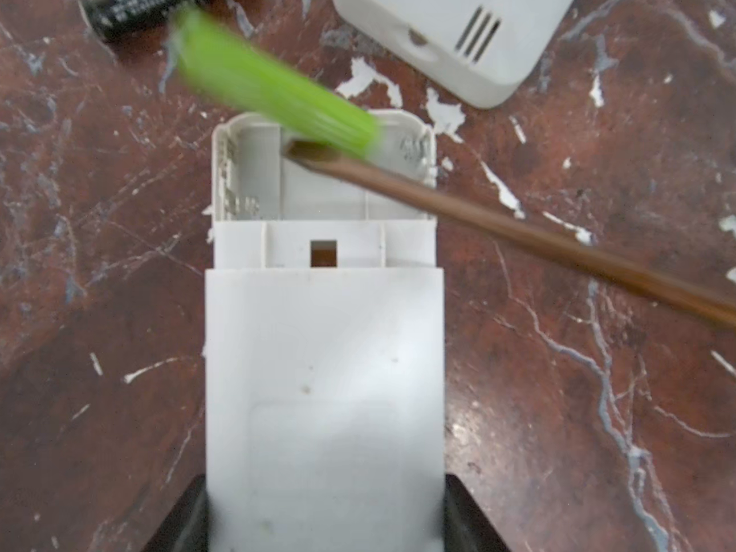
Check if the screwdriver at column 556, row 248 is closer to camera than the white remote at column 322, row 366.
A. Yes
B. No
B. No

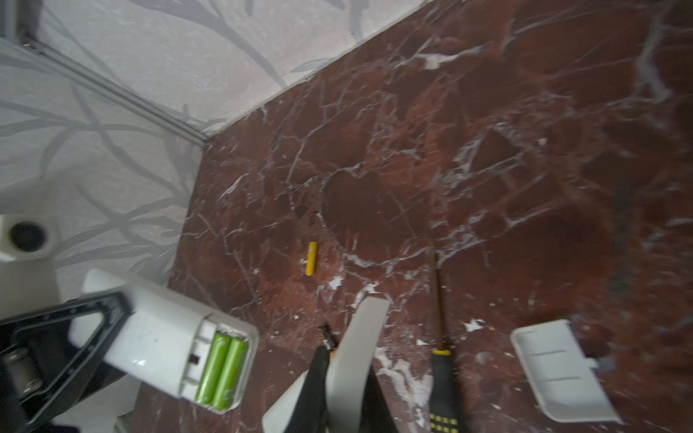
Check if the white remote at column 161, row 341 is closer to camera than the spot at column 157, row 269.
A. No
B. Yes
B. Yes

